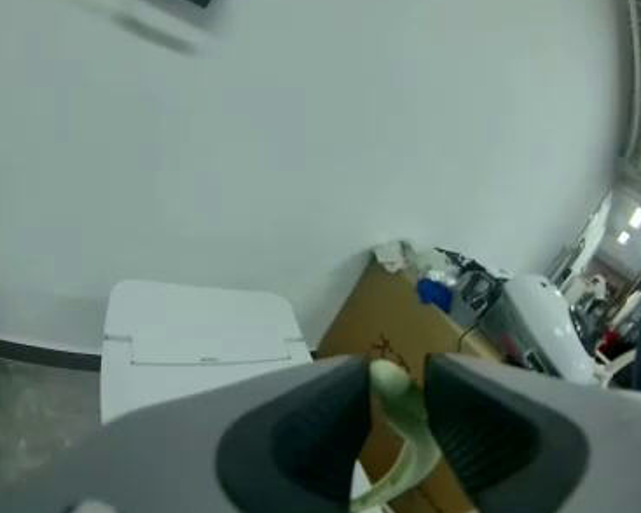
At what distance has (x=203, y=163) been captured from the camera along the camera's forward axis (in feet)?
1.798

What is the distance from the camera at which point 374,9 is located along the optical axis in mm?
434

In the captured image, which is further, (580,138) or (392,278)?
(580,138)

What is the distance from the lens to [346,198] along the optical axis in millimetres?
744

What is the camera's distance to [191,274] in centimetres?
70.7

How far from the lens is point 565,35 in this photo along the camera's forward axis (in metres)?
0.573

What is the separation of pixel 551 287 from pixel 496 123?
64.9 centimetres

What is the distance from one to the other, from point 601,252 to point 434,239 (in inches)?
197.79

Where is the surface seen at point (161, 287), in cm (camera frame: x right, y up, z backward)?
(-34.3, -6.9, -56.1)

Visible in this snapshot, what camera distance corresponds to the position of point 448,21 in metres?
0.480

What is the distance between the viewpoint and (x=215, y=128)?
0.512 m

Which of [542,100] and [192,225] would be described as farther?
[542,100]

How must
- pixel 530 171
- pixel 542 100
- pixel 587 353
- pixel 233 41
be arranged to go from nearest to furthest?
pixel 233 41, pixel 587 353, pixel 542 100, pixel 530 171

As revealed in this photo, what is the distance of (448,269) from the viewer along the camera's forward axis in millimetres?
898

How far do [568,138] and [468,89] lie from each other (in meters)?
1.122

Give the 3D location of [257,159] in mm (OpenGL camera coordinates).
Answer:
(-149, 215, -586)

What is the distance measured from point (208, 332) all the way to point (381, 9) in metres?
0.789
